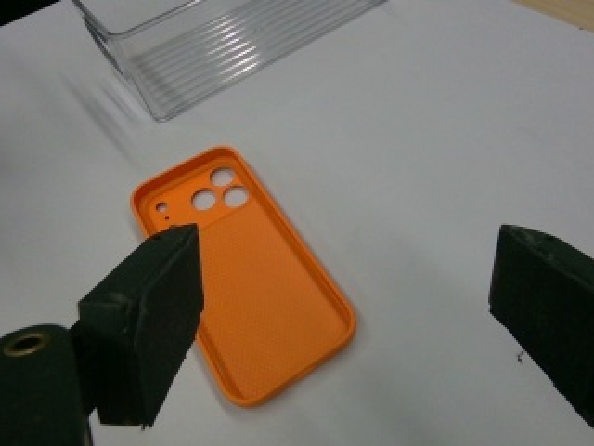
Can you tell how far the case near (244, 298) is from the camera? (in centimetres) Digits only.

22

Which is the more distant of the spot at pixel (459, 314) and the spot at pixel (377, 104)?

spot at pixel (377, 104)

What's the camera depth reading for the spot at pixel (4, 168)? (in centimetres) Digits only.

30

How far off is the spot at pixel (437, 242) from whoever took this picture? (in centimetres) Digits only.

23

